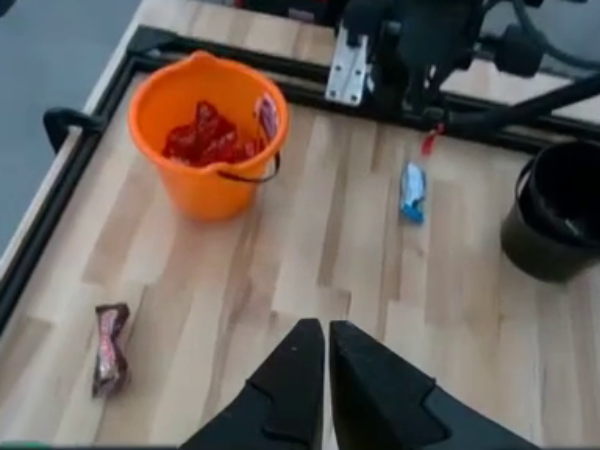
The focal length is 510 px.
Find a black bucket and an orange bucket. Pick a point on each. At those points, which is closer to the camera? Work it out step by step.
Black bucket: pixel (583, 216), depth ≈ 63.9 cm
Orange bucket: pixel (211, 191), depth ≈ 54.0 cm
Comparison: 54.0 < 63.9
Closer to the camera: orange bucket
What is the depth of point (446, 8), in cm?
43.6
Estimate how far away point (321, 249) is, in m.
0.62
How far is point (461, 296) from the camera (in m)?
0.60
